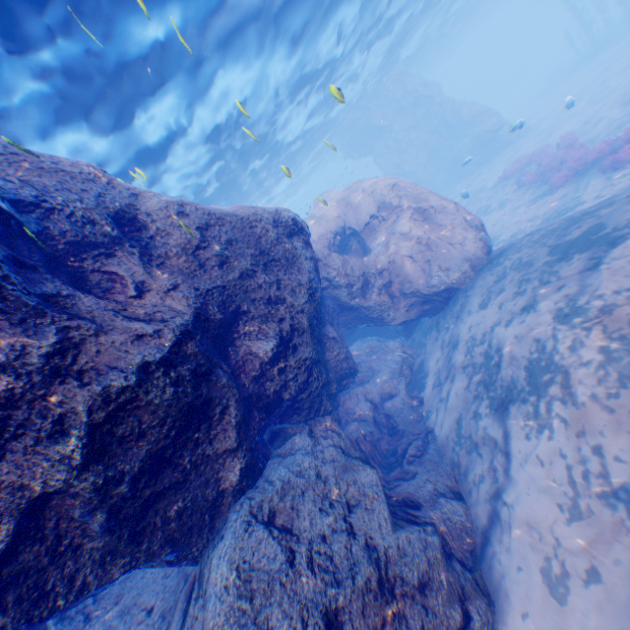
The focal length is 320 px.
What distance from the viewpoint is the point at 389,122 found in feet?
107

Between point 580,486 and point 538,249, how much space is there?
18.6ft

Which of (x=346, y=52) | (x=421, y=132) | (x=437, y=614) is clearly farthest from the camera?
(x=421, y=132)

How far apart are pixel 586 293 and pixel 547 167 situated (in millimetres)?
14677

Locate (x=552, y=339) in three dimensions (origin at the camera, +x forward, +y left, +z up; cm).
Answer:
(528, -398, -40)

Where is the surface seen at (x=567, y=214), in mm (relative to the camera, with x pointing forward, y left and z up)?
(11555, -9262, 3701)

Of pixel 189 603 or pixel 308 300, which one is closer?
pixel 189 603

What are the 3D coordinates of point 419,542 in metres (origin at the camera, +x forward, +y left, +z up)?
(4.58, -1.52, -3.31)

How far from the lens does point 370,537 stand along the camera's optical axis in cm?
439

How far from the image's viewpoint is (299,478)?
16.9ft

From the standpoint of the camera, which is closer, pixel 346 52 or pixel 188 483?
pixel 188 483

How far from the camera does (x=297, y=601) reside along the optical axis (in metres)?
3.51

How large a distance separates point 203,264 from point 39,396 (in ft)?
10.1

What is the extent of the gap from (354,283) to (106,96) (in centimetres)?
905

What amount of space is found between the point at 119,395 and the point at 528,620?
19.0 feet

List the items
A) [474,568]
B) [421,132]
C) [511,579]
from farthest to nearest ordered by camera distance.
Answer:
[421,132]
[474,568]
[511,579]

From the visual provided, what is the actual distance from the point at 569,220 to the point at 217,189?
20.2 meters

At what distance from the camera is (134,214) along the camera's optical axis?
5.20m

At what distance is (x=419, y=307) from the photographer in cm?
1039

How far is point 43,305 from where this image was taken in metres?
3.44

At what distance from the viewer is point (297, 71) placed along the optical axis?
659 inches

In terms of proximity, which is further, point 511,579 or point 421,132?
point 421,132

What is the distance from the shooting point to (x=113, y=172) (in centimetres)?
1212
